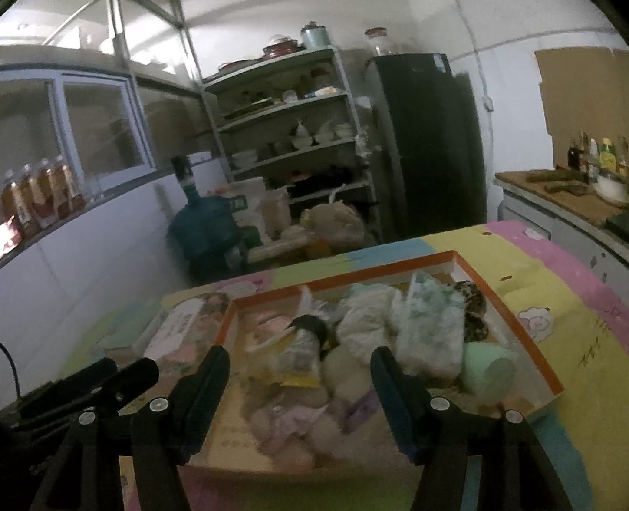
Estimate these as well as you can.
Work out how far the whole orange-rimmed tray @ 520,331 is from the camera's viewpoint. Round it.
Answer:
17 cm
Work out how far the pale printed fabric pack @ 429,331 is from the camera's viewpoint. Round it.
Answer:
17 cm
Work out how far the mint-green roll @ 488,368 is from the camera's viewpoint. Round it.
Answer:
14 cm
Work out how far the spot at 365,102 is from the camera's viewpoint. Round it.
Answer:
189 cm
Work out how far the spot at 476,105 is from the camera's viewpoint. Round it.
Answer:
145 cm
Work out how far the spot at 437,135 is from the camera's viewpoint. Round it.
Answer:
156 cm
